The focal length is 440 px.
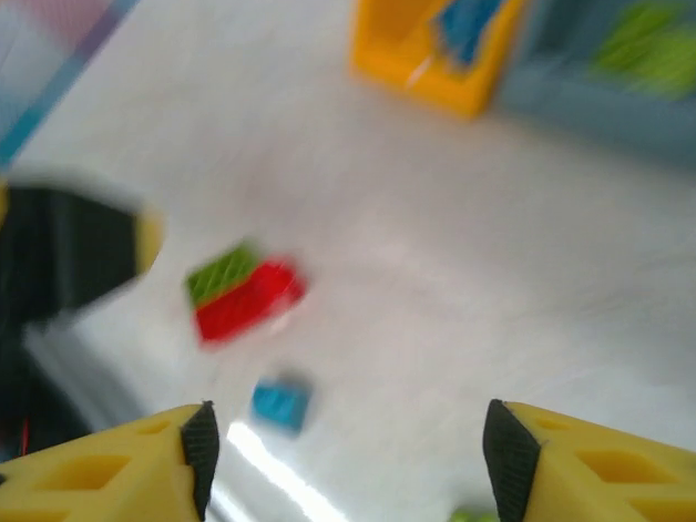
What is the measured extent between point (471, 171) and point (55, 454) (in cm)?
31.9

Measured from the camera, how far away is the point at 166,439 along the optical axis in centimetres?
7.3

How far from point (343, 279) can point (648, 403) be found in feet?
0.699

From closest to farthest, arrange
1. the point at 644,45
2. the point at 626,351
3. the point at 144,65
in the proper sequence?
the point at 626,351, the point at 644,45, the point at 144,65

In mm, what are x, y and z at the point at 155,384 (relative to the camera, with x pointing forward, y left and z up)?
(365, 163, -104)

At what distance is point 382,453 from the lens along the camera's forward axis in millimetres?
294

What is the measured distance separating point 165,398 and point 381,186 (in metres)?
0.250

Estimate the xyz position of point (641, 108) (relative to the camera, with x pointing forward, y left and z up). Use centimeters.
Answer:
(25.6, -17.3, 9.0)

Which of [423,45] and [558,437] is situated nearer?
[558,437]

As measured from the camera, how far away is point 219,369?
350mm

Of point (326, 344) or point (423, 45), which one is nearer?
point (326, 344)

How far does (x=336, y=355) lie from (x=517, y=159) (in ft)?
0.657

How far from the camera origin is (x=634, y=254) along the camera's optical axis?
0.932 ft

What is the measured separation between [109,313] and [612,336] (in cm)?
41.1

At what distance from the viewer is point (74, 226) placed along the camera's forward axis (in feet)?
0.577

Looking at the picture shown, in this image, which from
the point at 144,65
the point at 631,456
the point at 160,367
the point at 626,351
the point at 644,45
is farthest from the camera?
the point at 144,65

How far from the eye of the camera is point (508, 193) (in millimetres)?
322

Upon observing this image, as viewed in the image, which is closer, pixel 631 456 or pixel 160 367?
pixel 631 456

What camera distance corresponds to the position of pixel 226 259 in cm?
35.4

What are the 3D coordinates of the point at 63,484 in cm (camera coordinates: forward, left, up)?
(6.6, 4.4, -3.4)

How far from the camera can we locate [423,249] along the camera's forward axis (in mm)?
329

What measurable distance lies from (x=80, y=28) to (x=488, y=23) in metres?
0.533

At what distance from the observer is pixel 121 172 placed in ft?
1.489
